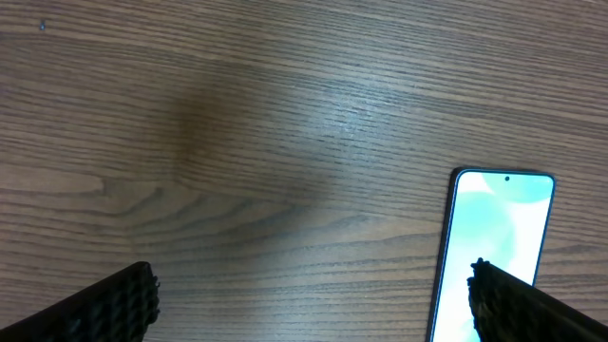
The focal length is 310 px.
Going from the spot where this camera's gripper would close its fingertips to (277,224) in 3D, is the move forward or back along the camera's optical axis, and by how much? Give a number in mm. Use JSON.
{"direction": "forward", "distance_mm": 129}

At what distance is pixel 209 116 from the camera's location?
20.7cm

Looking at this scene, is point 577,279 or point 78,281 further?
point 577,279

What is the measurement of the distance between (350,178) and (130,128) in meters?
0.153

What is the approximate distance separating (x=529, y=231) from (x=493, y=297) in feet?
0.589

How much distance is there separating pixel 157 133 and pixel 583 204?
0.321 metres

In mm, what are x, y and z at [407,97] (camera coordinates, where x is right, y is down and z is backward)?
(71, -52, -213)

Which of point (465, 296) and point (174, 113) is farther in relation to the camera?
point (465, 296)

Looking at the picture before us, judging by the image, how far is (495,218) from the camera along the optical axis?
0.224 metres

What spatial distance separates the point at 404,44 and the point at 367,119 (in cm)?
5.5

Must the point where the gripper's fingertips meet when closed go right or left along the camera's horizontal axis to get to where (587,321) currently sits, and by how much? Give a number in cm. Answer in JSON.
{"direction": "right", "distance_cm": 6.7}

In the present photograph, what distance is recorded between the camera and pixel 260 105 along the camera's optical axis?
208mm

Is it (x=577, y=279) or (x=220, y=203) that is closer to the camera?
(x=220, y=203)

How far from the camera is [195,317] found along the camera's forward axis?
0.234 meters

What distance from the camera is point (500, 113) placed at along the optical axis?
21.9 cm

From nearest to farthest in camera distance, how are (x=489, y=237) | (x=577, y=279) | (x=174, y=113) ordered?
(x=174, y=113) < (x=489, y=237) < (x=577, y=279)

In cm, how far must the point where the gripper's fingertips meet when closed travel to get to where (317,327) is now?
17.1

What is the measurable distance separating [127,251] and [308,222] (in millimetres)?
132

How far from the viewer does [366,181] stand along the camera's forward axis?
0.729 feet

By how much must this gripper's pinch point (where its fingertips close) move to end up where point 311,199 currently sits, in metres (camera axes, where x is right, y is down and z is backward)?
(0.006, -0.013, -0.127)

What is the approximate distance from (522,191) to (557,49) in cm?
10.2

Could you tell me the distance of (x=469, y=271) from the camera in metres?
0.231

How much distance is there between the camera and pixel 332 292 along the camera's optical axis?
0.236m

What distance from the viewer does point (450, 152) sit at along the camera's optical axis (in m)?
0.222

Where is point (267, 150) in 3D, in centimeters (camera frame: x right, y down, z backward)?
(-2.6, -1.5, -21.4)

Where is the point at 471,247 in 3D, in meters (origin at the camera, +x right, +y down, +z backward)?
(0.124, 0.056, -0.228)

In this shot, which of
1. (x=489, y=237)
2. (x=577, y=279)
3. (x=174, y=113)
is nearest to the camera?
(x=174, y=113)
